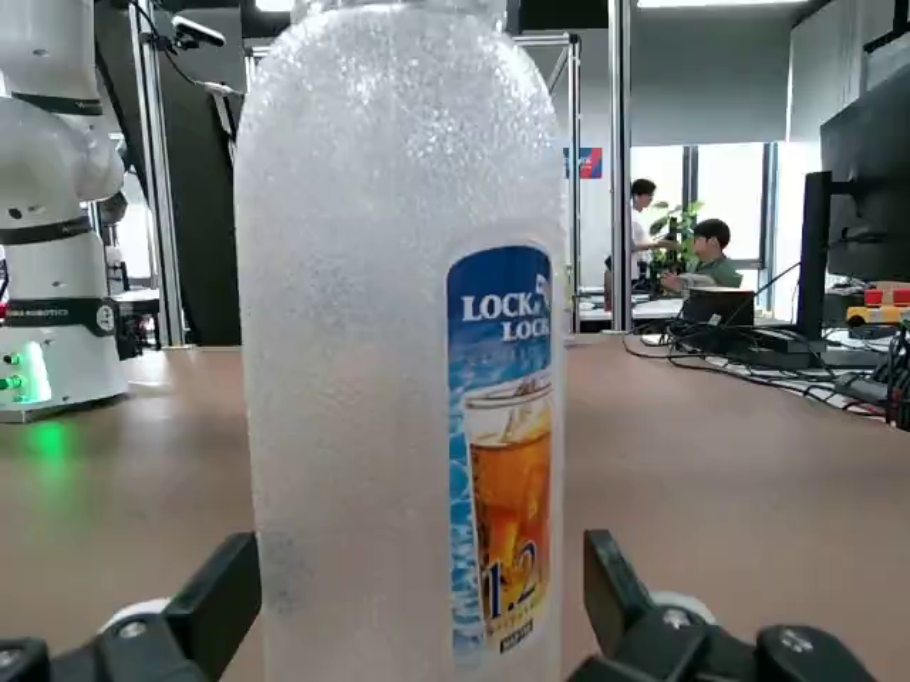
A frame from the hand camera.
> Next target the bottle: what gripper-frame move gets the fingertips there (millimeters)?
left: 3 mm, up: 56 mm, back: 31 mm
